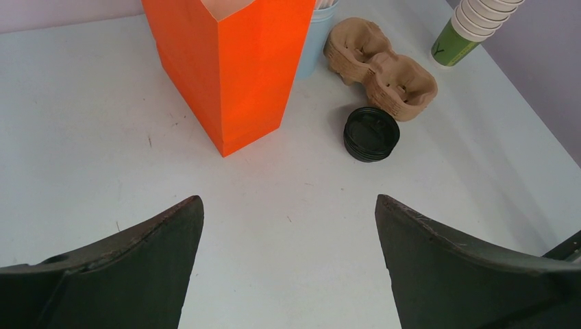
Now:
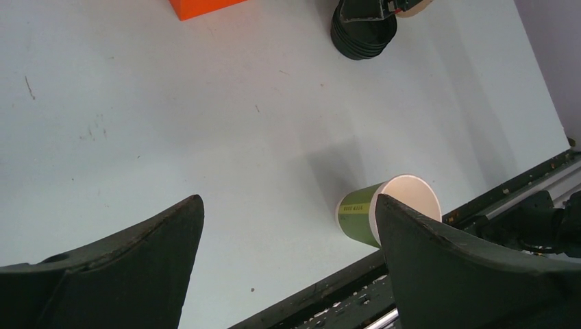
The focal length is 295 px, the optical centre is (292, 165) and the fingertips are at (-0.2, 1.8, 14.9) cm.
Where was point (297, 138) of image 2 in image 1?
[325, 240]
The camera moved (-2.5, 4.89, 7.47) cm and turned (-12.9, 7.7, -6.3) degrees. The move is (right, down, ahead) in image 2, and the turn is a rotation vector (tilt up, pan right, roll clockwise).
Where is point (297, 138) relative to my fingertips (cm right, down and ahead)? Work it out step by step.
In image 1: (325, 240)
Lens distortion: small
With the camera's turn undone = (325, 240) rotated by (12.9, -7.7, 6.3) degrees = (280, 173)
Parallax in y = 173 - 138 = 35 px
Pixels from centre = 173 - 165 = 8 px
Depth = (focal length · move down - pixels from centre · move ahead) / parallax = (295 · 4.89 - 8 · 7.47) / 35 = (1442.55 - 59.76) / 35 = 1382.79 / 35 = 39.5 cm
Right of the camera = (x - centre x) · depth / focal length = (297 - 292) · 39.5 / 295 = 0.7 cm
Down from the camera = (y - centre y) · depth / focal length = (138 - 165) · 39.5 / 295 = -3.6 cm
From the fingertips = (right, down, depth) - fingertips = (0.7, -3.6, 39.5) - (-0.2, 1.8, 14.9) = (0.9, -5.4, 24.6) cm
Between the fingers? no
